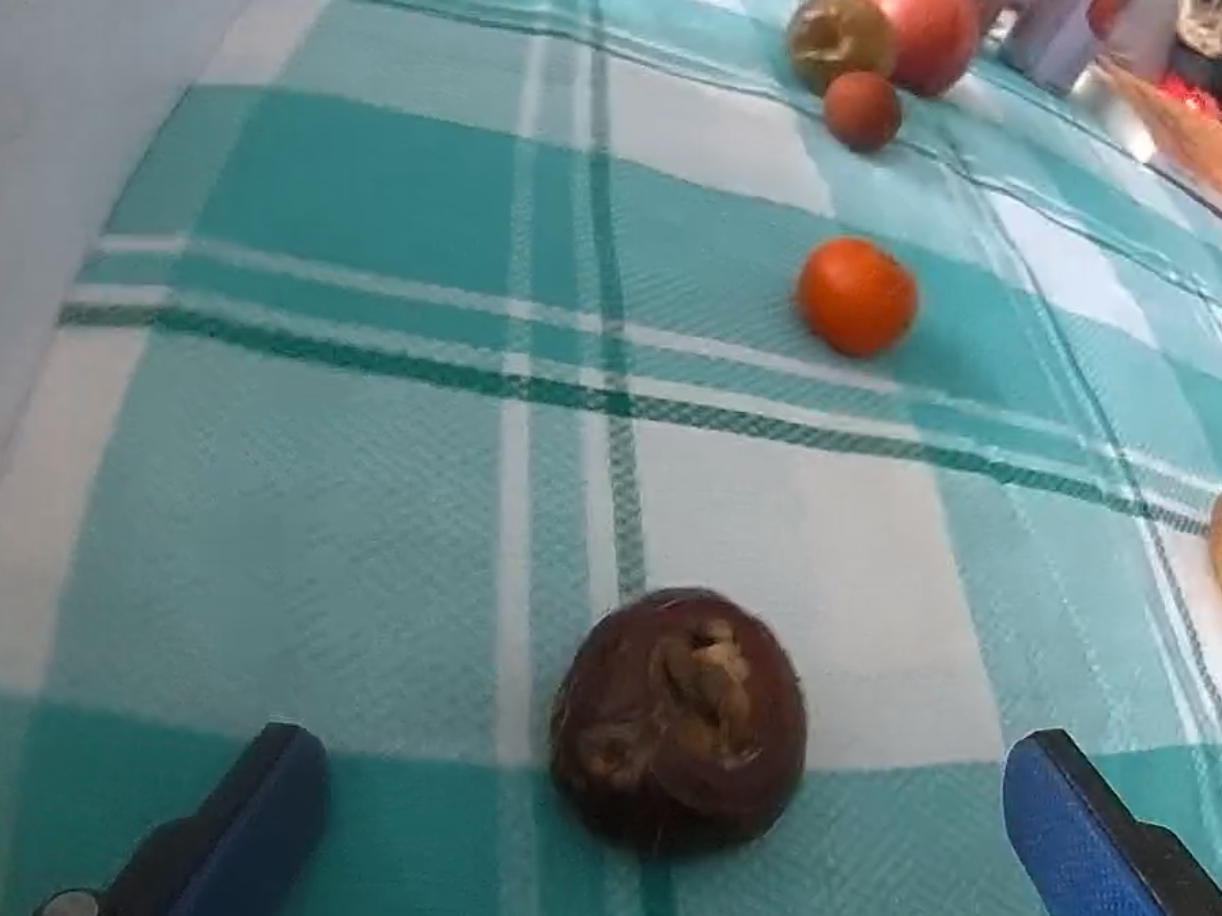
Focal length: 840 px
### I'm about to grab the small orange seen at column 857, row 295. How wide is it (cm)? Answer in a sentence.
A grasp on the small orange seen at column 857, row 295 requires a jaw opening of about 3.3 centimetres.

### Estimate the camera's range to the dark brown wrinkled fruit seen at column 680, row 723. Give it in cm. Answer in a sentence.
Along the camera's viewing axis, the dark brown wrinkled fruit seen at column 680, row 723 is 11.9 centimetres out.

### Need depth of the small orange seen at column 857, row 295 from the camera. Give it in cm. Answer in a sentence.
Along the camera's viewing axis, the small orange seen at column 857, row 295 is 20.7 centimetres out.

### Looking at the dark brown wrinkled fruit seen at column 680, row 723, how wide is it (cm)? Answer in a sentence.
A gripper closing on the dark brown wrinkled fruit seen at column 680, row 723 needs an opening of about 4.0 centimetres.

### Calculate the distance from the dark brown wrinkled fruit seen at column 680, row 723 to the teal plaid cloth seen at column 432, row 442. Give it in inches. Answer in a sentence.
The distance from the dark brown wrinkled fruit seen at column 680, row 723 to the teal plaid cloth seen at column 432, row 442 is 2.9 inches.

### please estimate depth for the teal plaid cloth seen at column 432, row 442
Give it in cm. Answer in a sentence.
The teal plaid cloth seen at column 432, row 442 is at a depth of 15.5 centimetres.

